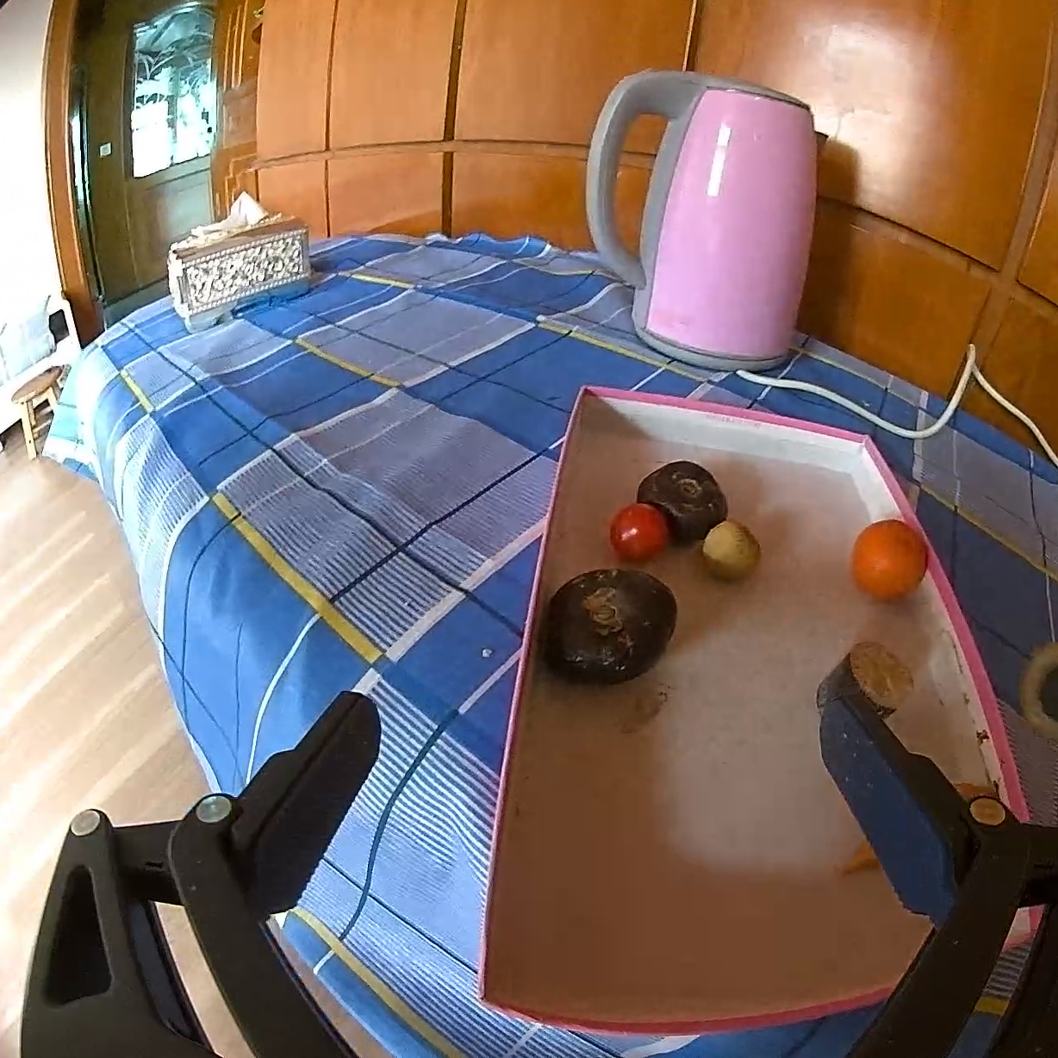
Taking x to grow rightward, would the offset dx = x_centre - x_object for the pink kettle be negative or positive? negative
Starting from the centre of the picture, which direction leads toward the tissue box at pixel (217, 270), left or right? left
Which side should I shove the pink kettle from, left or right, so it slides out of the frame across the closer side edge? left
